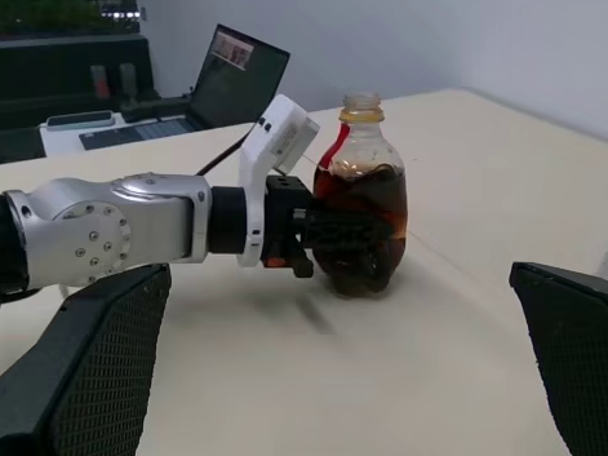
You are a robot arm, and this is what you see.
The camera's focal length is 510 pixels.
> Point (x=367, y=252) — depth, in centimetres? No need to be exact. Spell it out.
thirty-nine centimetres
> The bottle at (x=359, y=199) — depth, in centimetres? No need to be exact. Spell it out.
thirty-eight centimetres
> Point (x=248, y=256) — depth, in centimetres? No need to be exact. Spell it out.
thirty-six centimetres
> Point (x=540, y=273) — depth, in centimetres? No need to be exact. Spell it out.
nine centimetres
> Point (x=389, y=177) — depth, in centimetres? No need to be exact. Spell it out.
thirty-eight centimetres
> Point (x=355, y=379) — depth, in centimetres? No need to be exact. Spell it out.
thirty-four centimetres
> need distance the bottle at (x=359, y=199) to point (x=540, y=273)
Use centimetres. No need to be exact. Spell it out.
twenty-nine centimetres
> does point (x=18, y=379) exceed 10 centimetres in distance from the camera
no
